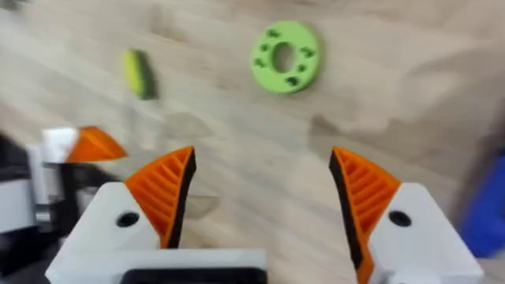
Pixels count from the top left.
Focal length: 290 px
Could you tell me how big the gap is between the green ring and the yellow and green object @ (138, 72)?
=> 19 centimetres
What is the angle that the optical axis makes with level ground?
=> 61°
